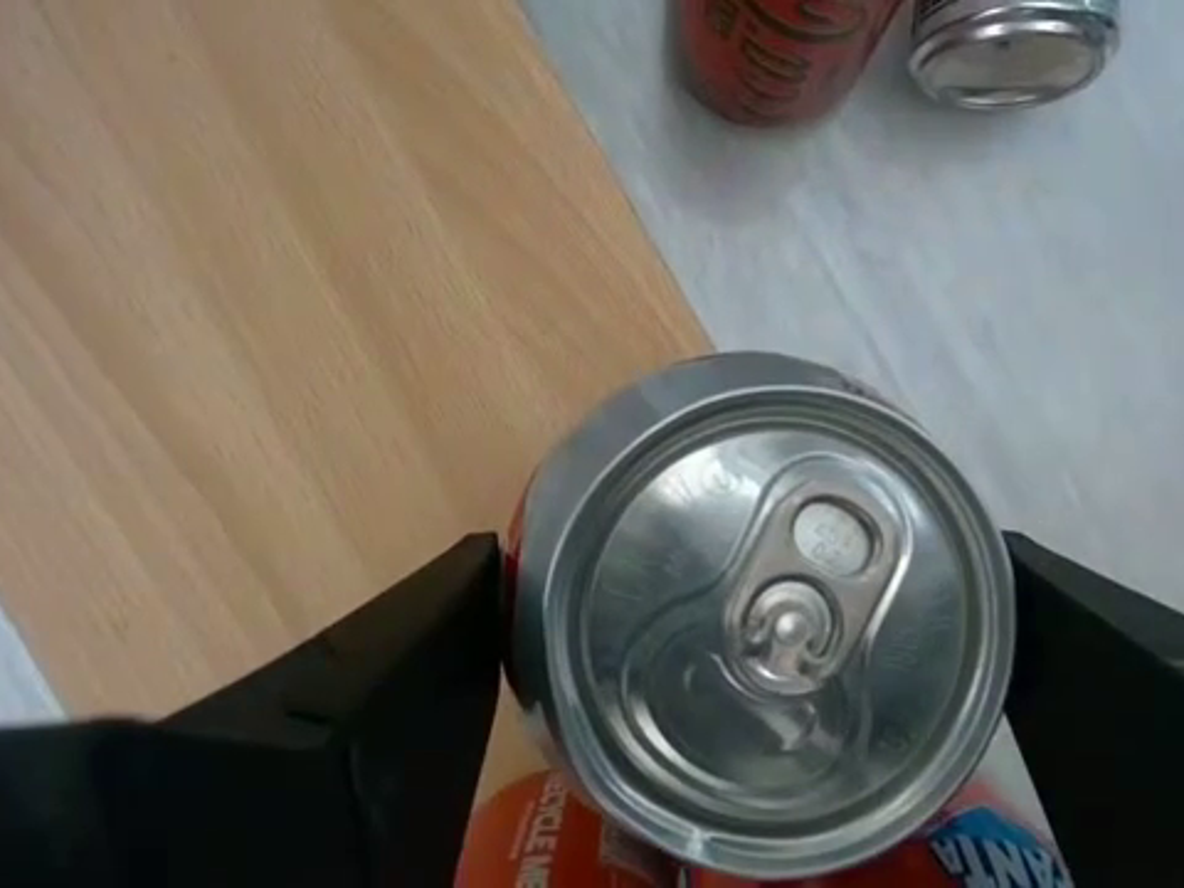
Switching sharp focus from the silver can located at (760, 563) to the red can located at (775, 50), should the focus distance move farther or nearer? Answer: farther
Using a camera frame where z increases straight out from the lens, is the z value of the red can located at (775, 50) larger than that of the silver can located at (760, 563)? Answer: yes
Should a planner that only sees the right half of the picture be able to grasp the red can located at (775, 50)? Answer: yes
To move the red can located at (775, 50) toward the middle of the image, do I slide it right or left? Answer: left
